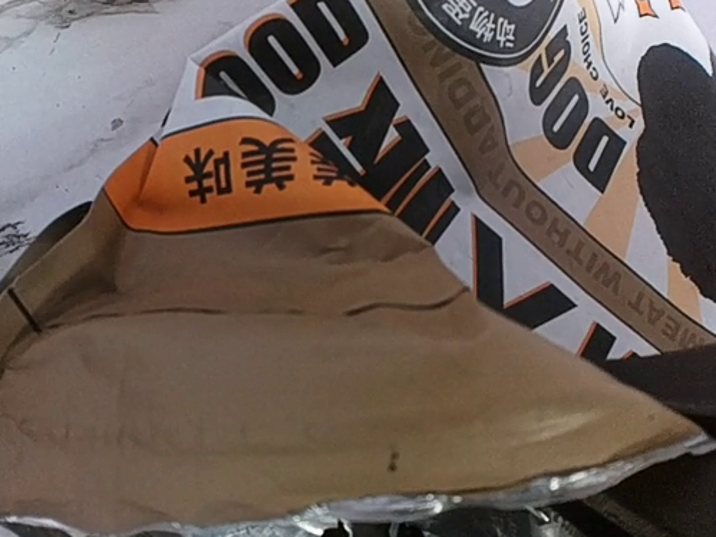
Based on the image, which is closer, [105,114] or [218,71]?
[218,71]

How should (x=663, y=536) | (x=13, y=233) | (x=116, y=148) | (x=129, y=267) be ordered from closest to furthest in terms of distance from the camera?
(x=663, y=536), (x=129, y=267), (x=13, y=233), (x=116, y=148)

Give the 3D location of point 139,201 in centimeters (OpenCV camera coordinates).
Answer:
(-4.1, -1.3, 8.5)

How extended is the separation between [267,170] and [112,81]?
14.2 cm

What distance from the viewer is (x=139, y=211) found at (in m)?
0.085

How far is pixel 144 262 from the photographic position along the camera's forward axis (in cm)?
8.0

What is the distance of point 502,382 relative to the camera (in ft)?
0.155

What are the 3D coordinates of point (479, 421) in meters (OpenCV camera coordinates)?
(0.012, 0.015, 0.046)

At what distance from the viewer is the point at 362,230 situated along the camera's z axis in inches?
3.19

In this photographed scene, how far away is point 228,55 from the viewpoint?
90 millimetres

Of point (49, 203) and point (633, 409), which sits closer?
point (633, 409)

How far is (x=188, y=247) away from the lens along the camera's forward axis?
3.20 inches

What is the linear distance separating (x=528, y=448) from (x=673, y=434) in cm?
1.8

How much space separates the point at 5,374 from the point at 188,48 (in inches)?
7.27

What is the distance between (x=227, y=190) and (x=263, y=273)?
0.018m

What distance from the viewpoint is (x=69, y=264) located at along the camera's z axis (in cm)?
6.9

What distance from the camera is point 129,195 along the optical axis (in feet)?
0.278

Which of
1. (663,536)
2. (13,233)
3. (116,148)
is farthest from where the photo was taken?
(116,148)

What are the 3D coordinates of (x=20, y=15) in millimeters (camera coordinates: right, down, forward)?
(-152, -116, 163)

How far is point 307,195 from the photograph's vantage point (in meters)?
0.082

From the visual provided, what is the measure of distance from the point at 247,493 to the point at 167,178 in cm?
6.1

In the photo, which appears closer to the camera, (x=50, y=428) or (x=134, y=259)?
(x=50, y=428)
